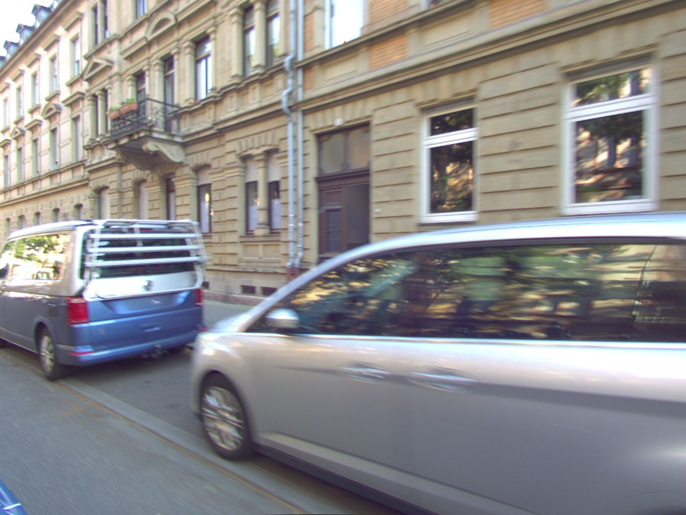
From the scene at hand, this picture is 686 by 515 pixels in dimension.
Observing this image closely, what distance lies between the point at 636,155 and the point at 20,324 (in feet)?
40.7

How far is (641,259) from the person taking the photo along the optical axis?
5.61 feet

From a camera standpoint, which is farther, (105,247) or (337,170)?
(337,170)

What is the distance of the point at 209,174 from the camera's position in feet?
40.9

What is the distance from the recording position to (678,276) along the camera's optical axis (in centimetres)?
159

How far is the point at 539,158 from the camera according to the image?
6765 mm

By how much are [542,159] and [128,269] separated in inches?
241

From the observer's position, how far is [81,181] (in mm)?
17527

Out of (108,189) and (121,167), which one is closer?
(121,167)

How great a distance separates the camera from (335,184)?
31.2 feet

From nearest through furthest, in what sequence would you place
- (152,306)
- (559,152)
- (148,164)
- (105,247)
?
(105,247) → (152,306) → (559,152) → (148,164)

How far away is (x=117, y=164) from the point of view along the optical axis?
15422 millimetres

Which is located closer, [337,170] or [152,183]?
[337,170]

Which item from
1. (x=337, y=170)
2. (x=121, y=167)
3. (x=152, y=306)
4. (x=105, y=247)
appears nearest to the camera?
(x=105, y=247)

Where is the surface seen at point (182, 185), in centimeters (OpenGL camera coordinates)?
(-498, 216, -1295)

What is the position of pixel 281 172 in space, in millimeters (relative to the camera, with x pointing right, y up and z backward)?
(-1528, 2015, -10378)

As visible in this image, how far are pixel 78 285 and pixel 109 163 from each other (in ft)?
41.8

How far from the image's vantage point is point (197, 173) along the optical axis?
1286 cm

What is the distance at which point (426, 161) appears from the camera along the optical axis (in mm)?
8200

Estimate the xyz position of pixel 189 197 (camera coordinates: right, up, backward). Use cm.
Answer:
(-469, 178, -1274)

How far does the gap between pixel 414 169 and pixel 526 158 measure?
6.40 ft

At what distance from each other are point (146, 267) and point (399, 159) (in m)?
5.08

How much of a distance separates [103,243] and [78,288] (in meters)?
0.56
